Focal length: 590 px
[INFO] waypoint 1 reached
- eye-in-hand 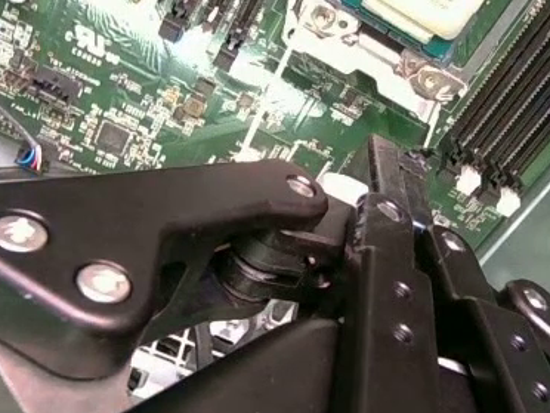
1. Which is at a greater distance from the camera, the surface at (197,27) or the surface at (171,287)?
surface at (197,27)
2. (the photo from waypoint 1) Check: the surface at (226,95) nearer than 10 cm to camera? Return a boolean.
False
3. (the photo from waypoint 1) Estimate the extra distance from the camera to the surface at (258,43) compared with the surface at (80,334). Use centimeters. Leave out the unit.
15.4
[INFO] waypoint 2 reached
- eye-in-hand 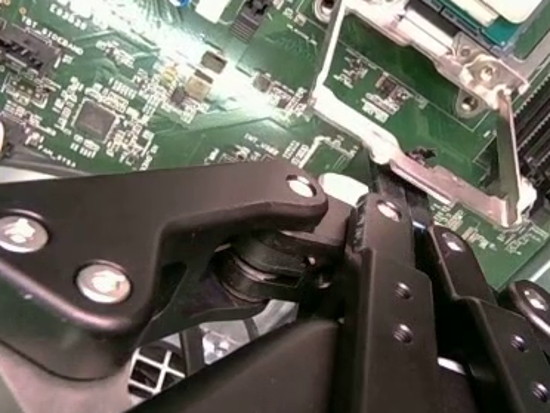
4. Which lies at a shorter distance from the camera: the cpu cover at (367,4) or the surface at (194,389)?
surface at (194,389)
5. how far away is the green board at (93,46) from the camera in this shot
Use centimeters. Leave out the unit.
18.9
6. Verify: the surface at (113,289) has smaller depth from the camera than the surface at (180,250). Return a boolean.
True
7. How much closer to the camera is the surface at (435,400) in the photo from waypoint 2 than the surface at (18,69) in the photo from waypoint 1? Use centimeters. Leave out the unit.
16.1
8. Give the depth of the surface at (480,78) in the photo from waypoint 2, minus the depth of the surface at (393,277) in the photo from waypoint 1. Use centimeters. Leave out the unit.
8.2
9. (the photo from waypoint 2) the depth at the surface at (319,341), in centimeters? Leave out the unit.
8.4
